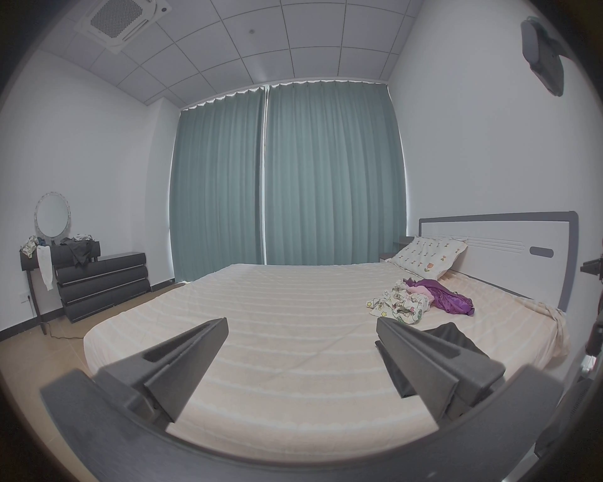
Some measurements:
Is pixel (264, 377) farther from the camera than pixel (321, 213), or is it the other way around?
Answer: pixel (321, 213)
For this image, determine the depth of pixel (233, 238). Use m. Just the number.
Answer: 1.99
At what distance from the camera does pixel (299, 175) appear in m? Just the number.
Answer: 1.87
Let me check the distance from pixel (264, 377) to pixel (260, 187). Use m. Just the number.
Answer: 1.91
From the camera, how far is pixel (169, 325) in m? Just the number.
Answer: 0.50
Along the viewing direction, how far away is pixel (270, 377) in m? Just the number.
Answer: 0.34
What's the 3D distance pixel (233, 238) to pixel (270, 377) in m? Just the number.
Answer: 1.87
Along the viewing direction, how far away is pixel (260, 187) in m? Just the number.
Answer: 1.91
